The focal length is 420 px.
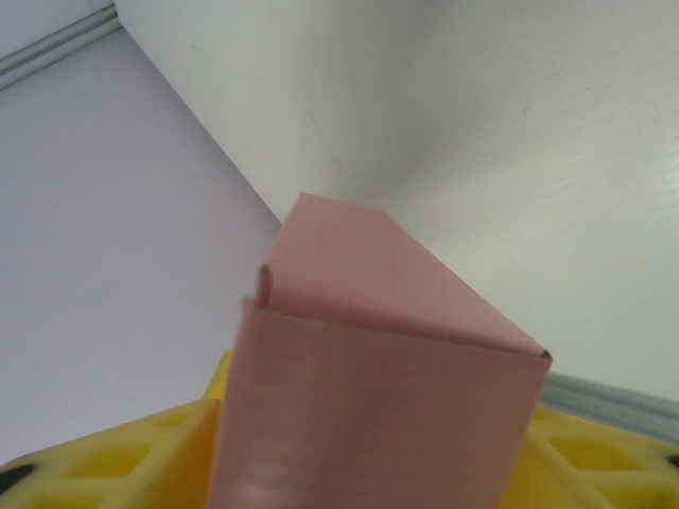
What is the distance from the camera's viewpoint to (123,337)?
63.0cm

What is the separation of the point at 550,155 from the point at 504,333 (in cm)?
19.0

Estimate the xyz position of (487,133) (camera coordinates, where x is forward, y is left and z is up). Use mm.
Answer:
(241, -85, 71)

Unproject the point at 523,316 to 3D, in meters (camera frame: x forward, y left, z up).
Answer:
(0.343, -0.151, -0.052)

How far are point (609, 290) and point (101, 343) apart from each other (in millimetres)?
653

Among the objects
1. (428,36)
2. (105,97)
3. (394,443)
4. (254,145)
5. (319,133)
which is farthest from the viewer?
(105,97)

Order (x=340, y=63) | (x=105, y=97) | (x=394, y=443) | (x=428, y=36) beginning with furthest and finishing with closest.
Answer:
(x=105, y=97), (x=340, y=63), (x=428, y=36), (x=394, y=443)

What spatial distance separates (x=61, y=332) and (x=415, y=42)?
0.634 m

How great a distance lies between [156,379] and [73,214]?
28.5cm

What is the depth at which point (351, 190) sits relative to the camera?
43.4 cm

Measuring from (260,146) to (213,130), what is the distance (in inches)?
6.97

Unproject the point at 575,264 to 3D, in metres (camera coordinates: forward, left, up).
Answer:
(0.257, -0.146, -0.006)

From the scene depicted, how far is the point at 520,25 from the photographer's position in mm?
184

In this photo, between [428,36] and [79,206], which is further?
[79,206]

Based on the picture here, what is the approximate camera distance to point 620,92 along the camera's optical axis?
17.1 centimetres

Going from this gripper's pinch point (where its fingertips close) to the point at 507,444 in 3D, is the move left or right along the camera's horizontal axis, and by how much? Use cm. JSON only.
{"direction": "right", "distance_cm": 2.4}

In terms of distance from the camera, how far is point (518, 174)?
0.244 metres

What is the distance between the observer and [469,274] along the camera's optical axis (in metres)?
0.366

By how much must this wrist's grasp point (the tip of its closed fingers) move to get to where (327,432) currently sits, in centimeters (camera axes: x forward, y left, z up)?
(-3.5, 0.3, 1.1)

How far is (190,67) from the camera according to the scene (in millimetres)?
562

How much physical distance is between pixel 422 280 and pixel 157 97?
75.7 cm

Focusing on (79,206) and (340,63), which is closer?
(340,63)

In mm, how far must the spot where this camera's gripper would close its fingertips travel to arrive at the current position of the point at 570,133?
180

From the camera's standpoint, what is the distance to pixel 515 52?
19.4 cm

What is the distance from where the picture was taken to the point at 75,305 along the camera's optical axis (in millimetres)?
617

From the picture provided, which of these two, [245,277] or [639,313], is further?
[245,277]

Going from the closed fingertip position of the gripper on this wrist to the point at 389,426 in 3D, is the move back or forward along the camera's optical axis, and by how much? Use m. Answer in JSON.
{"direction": "back", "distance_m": 0.034}
